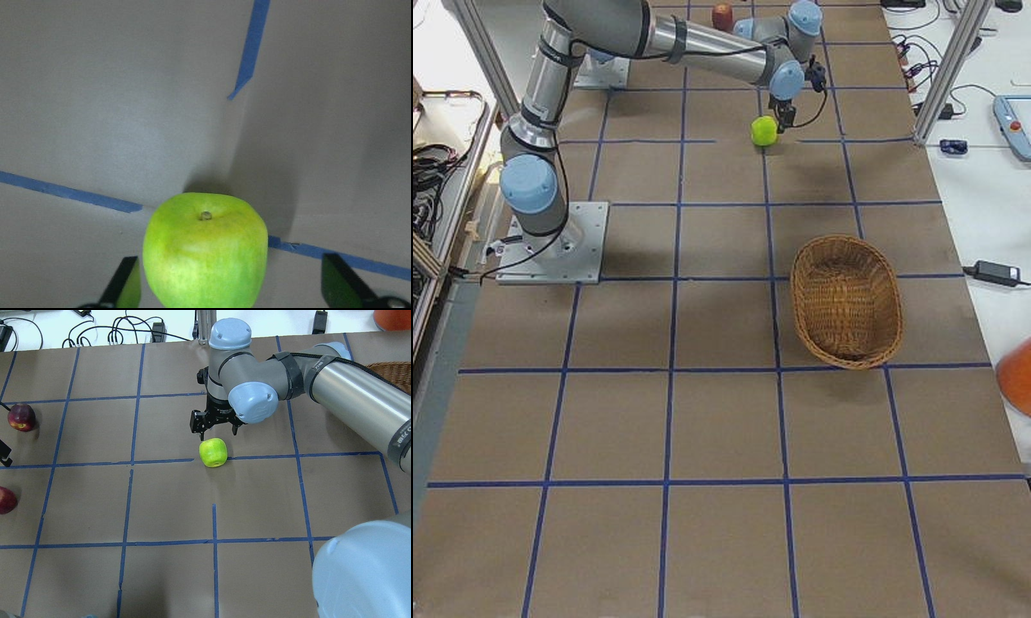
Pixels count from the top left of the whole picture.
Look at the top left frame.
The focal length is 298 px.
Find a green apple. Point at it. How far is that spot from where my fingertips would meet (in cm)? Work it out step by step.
Where the fingertips would meet: at (228, 262), depth ~ 16.0 cm
Green apple: at (205, 250), depth ~ 16.3 cm
Ahead = object depth - fingertip depth = 16.3 - 16.0 = 0.3 cm
Right of the fingertips ~ -1.2 cm
Down from the fingertips ~ -0.5 cm
Straight-line distance = sqrt(ahead**2 + right**2 + down**2) = sqrt(0.3**2 + (-1.2)**2 + (-0.5)**2) = 1.3 cm
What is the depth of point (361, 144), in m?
0.202
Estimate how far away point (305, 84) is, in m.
0.197
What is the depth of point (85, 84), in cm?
21.5
